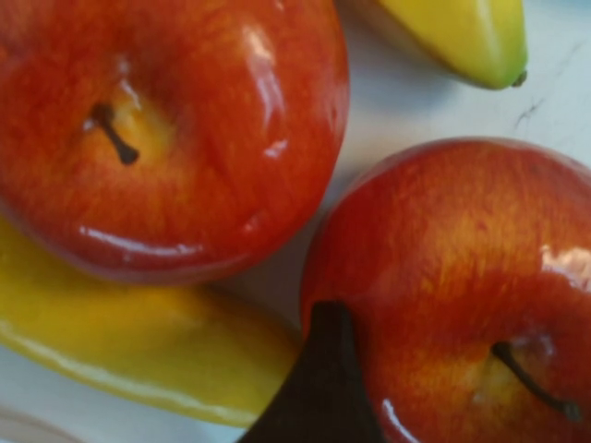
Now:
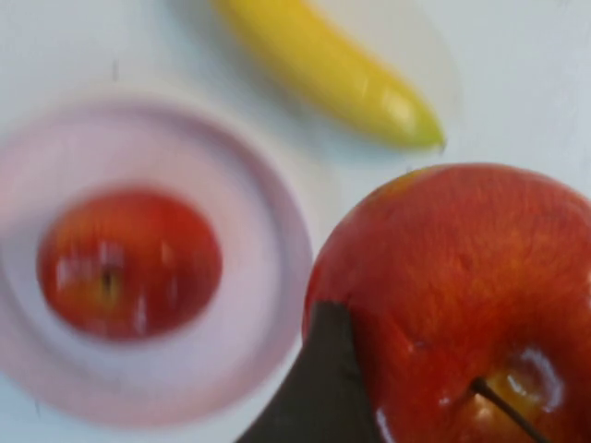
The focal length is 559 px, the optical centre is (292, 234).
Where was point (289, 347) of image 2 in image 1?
out of view
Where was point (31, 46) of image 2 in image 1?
out of view
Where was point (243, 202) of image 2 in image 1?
out of view
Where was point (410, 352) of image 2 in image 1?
moved
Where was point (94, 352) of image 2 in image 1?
out of view
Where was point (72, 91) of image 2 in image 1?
out of view
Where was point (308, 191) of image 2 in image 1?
out of view
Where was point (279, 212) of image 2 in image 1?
out of view
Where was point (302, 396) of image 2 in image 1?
on the gripper
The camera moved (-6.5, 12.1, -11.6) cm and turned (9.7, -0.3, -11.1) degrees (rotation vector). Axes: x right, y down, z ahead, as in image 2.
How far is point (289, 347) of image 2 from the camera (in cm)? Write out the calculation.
Same point in image 1: out of view, so can't triangulate
Depth by eye: about 29.6 cm
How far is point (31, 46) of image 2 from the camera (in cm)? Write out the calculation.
Same point in image 1: out of view, so can't triangulate
Depth by eye: about 28.7 cm
